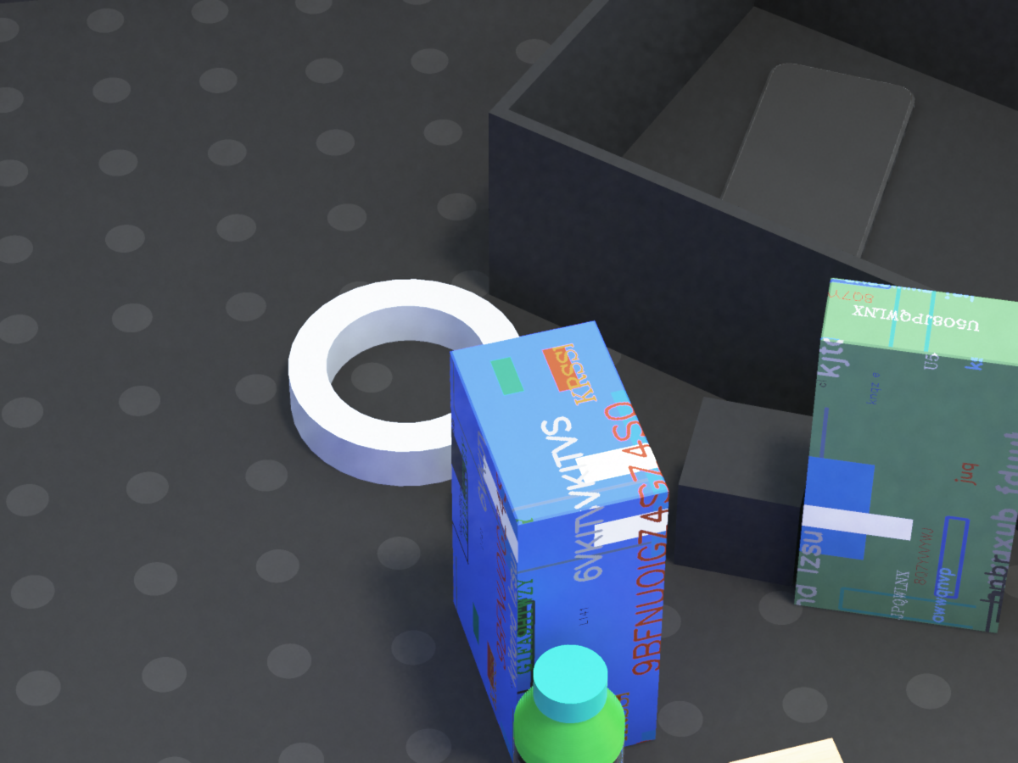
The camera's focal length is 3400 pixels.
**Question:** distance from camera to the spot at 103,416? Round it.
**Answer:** 1.6 m

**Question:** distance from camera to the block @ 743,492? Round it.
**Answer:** 1.5 m

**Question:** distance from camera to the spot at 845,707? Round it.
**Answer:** 1.5 m

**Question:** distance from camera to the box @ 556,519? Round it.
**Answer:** 1.3 m

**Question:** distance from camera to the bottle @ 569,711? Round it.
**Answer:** 1.4 m

